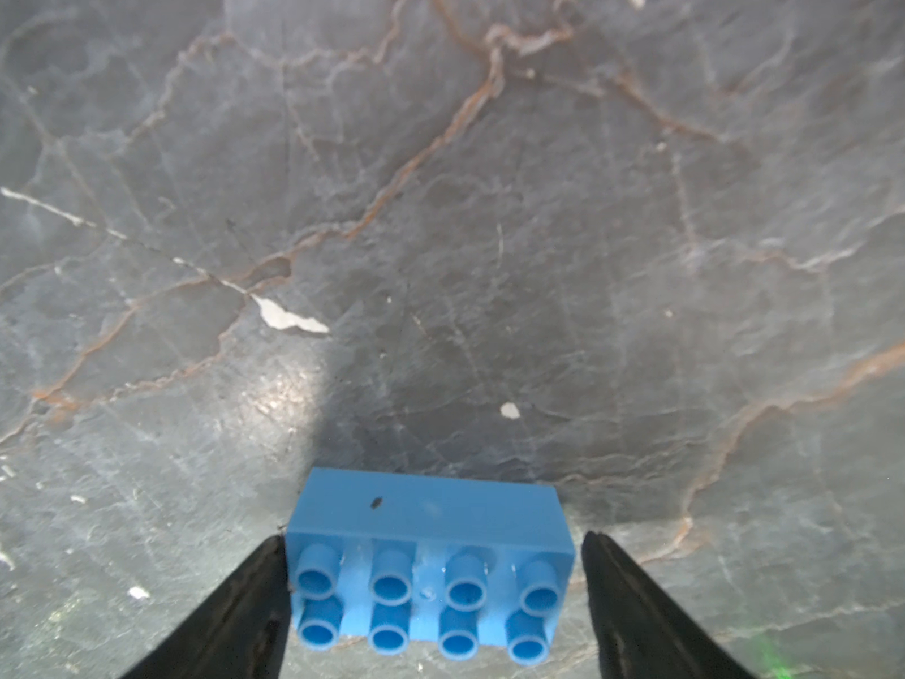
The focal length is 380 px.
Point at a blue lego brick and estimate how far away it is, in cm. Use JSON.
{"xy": [418, 557], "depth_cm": 8.3}
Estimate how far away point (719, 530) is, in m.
0.105
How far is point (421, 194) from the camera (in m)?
0.074
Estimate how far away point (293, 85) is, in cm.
6.8
